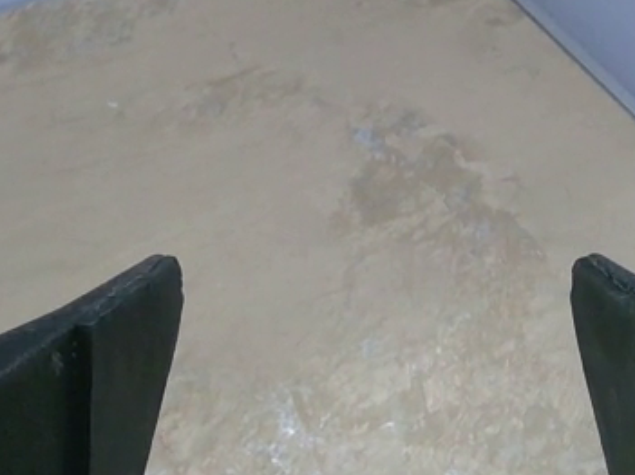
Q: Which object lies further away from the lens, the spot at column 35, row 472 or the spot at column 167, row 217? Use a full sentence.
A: Out of the spot at column 35, row 472 and the spot at column 167, row 217, the one further from the camera is the spot at column 167, row 217.
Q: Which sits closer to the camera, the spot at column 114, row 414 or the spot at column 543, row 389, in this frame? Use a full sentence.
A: Between the spot at column 114, row 414 and the spot at column 543, row 389, the lens is nearest to the spot at column 114, row 414.
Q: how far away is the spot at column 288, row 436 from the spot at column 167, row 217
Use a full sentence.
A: distance from the spot at column 167, row 217 to the spot at column 288, row 436 is roughly 15.2 centimetres
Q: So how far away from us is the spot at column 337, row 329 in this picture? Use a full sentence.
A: The distance from the camera to the spot at column 337, row 329 is 37.0 centimetres.
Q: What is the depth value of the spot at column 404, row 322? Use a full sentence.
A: The distance from the camera to the spot at column 404, row 322 is 36.7 centimetres.
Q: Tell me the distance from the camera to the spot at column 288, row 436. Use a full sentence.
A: Along the camera's viewing axis, the spot at column 288, row 436 is 34.3 centimetres out.
